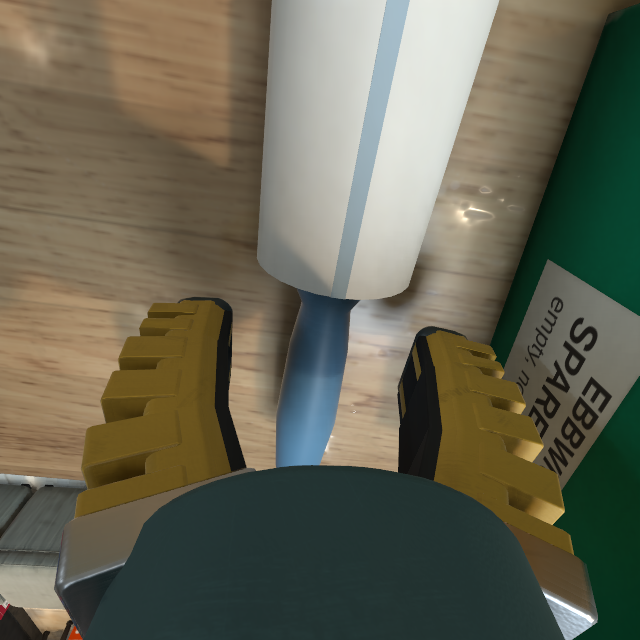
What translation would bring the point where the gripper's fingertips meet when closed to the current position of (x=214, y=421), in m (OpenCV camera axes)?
(-0.023, 0.006, -0.046)

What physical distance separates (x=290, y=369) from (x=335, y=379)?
18mm

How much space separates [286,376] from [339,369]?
2.2cm

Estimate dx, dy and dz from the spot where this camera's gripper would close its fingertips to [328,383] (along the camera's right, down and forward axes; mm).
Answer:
(3, 9, 11)

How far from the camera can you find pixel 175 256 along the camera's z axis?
0.462 feet

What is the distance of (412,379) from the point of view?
0.113 metres

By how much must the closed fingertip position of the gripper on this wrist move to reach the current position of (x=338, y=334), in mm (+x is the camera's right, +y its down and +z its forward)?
(6, -10, 2)

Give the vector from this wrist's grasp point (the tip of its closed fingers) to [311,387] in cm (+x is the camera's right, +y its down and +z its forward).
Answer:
(-0.4, 1.0, 1.1)

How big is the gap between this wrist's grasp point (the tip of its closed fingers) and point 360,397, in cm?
7.4

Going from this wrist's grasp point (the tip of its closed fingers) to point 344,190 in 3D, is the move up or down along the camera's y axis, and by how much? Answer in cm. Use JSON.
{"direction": "up", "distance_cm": 4.6}

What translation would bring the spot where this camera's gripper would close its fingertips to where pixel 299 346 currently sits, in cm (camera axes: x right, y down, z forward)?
(-0.8, -0.6, 0.6)

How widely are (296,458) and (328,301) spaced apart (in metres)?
0.080

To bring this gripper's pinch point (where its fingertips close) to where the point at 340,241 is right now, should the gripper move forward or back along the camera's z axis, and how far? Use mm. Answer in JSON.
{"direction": "back", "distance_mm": 33}

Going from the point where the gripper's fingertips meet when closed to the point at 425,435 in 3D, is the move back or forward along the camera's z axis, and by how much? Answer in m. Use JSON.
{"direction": "back", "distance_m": 0.037}

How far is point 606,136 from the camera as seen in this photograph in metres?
0.101

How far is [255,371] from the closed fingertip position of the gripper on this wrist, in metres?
0.066

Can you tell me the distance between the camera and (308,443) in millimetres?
143

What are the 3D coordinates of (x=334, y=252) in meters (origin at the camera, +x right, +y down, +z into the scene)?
(0.004, -0.017, 0.086)

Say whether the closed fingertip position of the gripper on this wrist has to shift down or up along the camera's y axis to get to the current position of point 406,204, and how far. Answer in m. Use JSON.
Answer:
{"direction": "up", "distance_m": 0.044}

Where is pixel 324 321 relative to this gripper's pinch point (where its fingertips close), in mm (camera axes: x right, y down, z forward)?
(1, -15, -1)
